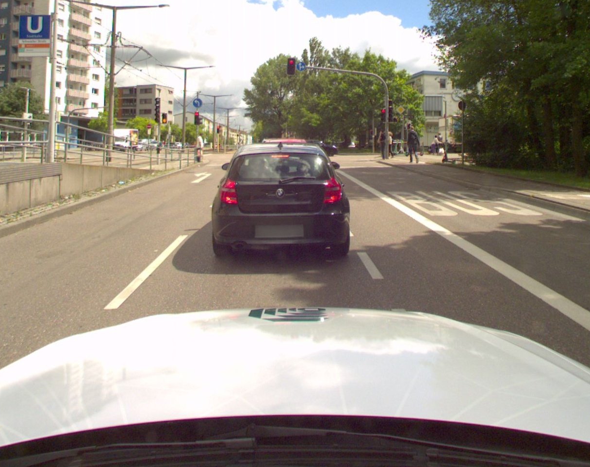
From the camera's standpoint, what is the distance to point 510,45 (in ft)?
43.9

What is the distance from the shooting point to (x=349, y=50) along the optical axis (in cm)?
6732

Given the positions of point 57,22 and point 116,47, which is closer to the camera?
point 57,22

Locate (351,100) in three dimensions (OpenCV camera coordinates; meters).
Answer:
(7.59, -17.64, 61.44)

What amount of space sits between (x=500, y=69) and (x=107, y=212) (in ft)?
43.7

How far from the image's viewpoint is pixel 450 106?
6138cm

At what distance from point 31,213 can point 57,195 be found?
1741 millimetres

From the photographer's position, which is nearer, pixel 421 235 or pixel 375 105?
pixel 421 235

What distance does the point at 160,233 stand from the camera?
7320 millimetres

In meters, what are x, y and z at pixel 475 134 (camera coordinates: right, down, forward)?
(8.40, -4.57, 21.78)

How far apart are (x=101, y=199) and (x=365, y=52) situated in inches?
2504

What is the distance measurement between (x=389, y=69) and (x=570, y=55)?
4376 centimetres

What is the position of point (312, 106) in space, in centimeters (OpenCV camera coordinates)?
(259, -1902, 6936)

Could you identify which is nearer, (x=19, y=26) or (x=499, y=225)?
(x=499, y=225)

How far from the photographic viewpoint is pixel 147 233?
24.7ft

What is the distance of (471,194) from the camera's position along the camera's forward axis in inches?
479

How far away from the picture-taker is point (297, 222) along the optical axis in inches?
215

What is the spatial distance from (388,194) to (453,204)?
2.11m

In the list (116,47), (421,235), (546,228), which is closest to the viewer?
(421,235)

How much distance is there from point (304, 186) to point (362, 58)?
68.2 meters

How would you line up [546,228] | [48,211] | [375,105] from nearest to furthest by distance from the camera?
1. [546,228]
2. [48,211]
3. [375,105]

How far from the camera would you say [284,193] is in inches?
217

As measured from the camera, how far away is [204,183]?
15.0 metres
